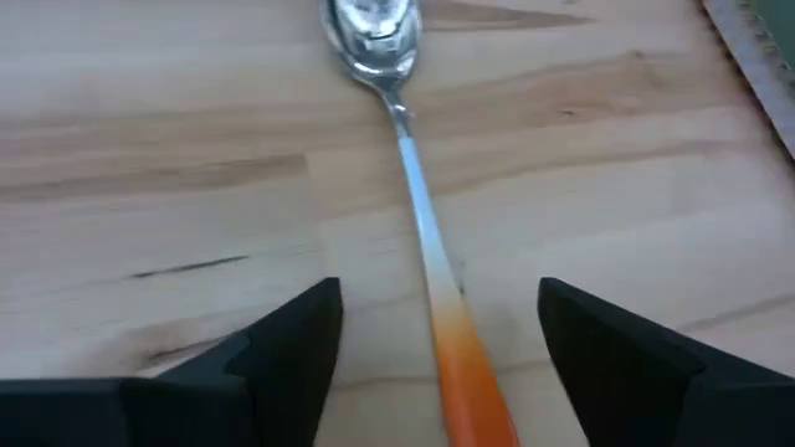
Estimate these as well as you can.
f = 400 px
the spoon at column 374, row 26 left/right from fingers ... Left: 1.8 centimetres.
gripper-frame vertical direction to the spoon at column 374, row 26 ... Up.
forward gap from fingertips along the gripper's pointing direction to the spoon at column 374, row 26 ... 4.0 centimetres.
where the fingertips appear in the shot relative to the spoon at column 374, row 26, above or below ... Below.
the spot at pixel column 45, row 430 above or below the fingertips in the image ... Below.
